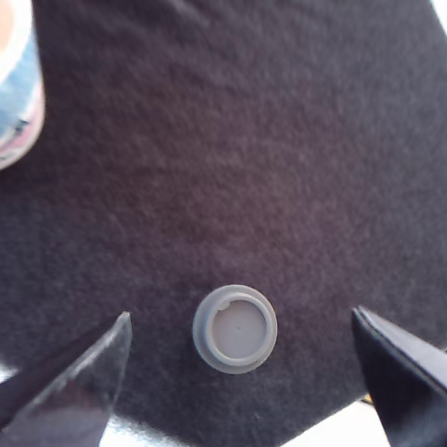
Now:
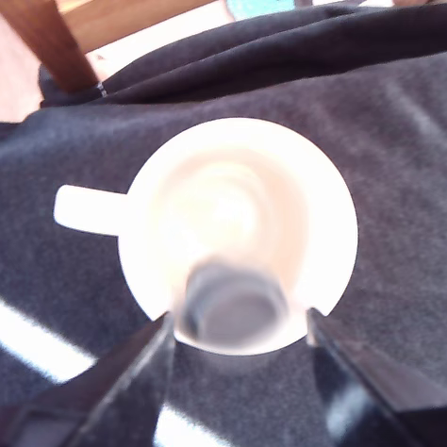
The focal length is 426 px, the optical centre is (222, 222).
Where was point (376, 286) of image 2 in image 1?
[158, 164]
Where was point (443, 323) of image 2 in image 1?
[240, 197]
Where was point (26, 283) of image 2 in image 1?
out of view
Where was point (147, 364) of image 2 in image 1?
on the gripper
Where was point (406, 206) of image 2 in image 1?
[176, 80]
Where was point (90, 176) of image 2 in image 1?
out of view
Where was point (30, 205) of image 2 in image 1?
out of view
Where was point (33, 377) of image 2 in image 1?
out of view
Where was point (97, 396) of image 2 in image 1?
on the gripper
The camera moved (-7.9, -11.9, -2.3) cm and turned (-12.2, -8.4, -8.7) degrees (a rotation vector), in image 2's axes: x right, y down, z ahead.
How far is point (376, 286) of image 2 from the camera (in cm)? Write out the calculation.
Match in image 1: (158, 164)
Lens distortion: small
With the camera's turn undone = (158, 164) rotated by (12.2, 8.4, 8.7) degrees = (236, 64)
Shift in y = 64 − 286 = -222 px
Pixels from centre = 64 − 222 = -158 px
Depth = (focal length × move down − pixels from centre × move ahead) / shift = (426 × (-11.9) − (-158) × (-2.3)) / (-222) = (-5069.4 − 363.4) / (-222) = -5432.8 / (-222) = 24.5 cm
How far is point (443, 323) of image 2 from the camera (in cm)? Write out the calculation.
Match in image 1: (240, 197)
Lens distortion: small
With the camera's turn undone = (240, 197) rotated by (12.2, 8.4, 8.7) degrees = (316, 110)
Shift in y = 110 − 323 = -213 px
Pixels from centre = 110 − 222 = -112 px
Depth = (focal length × move down − pixels from centre × move ahead) / shift = (426 × (-11.9) − (-112) × (-2.3)) / (-213) = (-5069.4 − 257.6) / (-213) = -5327 / (-213) = 25.0 cm
